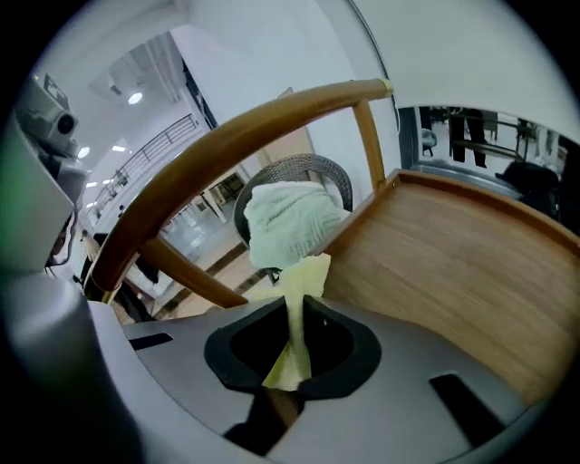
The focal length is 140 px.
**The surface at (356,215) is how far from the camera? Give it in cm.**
13.9 cm from the camera.

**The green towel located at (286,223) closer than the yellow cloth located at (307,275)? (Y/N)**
N

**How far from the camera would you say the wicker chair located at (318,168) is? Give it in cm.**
I'd say 61.1 cm.

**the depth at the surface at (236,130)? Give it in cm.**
Roughly 6.4 cm from the viewpoint.

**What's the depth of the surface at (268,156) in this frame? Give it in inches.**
Close to 43.9 in.

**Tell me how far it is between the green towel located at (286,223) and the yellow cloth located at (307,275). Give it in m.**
Somewhere around 0.354 m.

